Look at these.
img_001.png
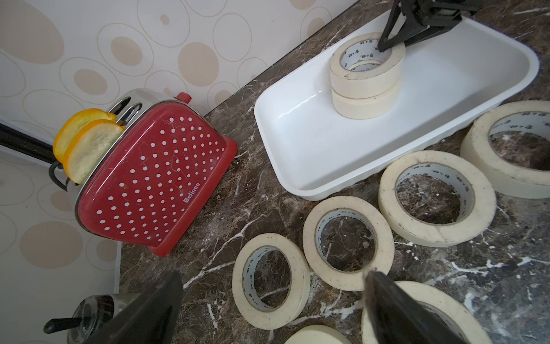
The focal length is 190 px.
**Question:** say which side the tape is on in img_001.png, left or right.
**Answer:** right

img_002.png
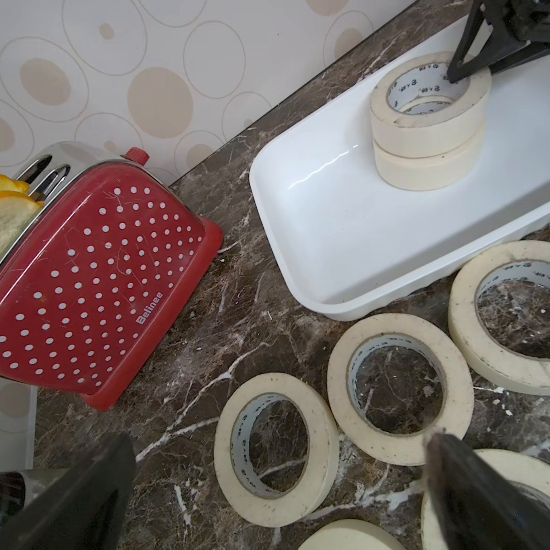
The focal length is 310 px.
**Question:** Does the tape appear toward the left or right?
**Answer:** right

